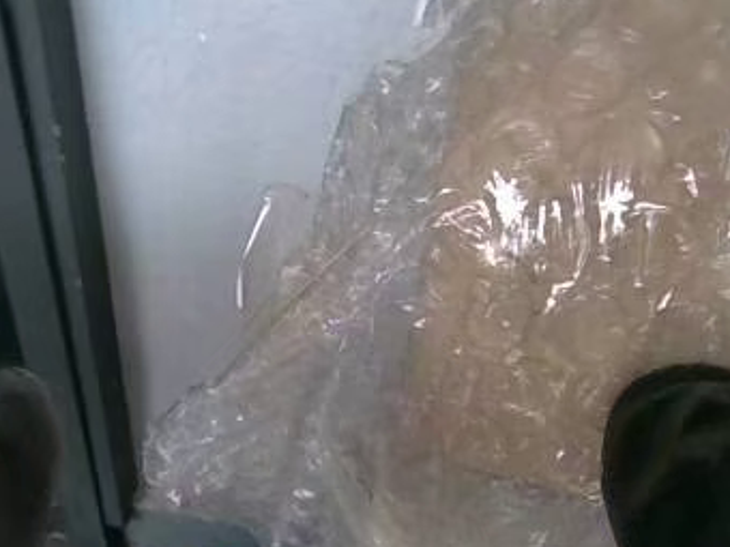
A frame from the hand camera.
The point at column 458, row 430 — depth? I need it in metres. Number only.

0.118

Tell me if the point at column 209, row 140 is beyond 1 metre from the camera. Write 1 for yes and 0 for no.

0

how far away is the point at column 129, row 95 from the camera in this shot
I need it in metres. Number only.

0.712

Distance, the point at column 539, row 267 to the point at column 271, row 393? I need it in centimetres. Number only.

5.1

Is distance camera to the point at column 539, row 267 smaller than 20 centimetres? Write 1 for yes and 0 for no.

1

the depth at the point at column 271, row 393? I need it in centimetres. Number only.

13.7

